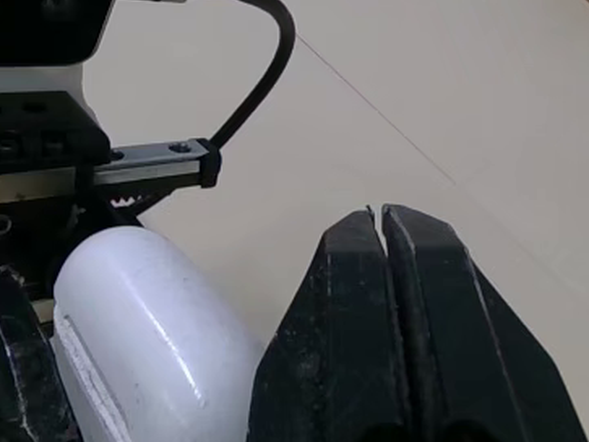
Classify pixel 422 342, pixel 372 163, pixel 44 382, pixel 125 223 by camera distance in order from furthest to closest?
pixel 372 163
pixel 125 223
pixel 44 382
pixel 422 342

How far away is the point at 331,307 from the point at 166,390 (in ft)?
0.085

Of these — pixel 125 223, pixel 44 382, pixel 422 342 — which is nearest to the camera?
pixel 422 342

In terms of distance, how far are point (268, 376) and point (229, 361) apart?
0.062 feet

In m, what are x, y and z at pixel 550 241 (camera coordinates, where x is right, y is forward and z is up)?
(0.134, 0.326, -0.011)

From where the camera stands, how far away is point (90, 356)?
9.6 centimetres

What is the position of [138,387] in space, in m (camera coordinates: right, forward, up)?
(-0.020, 0.084, -0.021)

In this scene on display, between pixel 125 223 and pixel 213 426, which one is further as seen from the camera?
pixel 125 223

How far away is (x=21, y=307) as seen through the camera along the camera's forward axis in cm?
11.5

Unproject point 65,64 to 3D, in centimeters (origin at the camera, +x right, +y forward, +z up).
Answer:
(-5.6, 15.4, 3.8)

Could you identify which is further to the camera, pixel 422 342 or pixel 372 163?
pixel 372 163

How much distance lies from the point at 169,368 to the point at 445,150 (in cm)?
32.3

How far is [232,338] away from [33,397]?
0.104ft

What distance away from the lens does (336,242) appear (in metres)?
0.081

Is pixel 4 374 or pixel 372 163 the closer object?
pixel 4 374

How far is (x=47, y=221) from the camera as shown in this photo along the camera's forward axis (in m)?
0.156

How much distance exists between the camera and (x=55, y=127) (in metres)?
0.149

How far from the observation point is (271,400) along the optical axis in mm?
64

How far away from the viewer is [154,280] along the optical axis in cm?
9.9

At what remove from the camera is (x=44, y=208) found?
0.502 ft

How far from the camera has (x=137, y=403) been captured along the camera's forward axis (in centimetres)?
8.3

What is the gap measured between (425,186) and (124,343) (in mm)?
286
